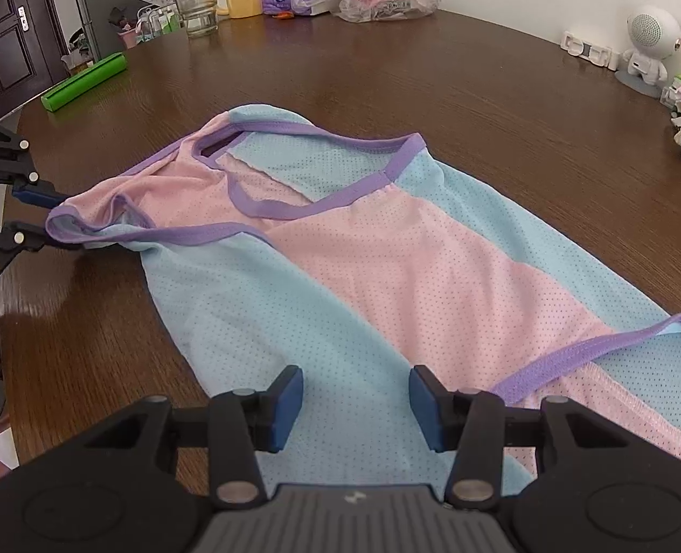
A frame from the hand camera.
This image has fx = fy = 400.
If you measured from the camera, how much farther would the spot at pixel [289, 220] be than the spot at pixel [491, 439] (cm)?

16.3

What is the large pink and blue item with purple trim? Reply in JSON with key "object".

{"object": "garment"}

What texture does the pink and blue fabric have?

Small dotted perforations

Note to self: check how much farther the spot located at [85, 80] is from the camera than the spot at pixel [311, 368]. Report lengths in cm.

33.4

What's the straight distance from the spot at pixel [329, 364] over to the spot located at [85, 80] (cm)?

64.3

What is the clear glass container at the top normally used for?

Holding drinks

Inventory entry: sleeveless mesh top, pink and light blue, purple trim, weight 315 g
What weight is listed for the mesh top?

315 g

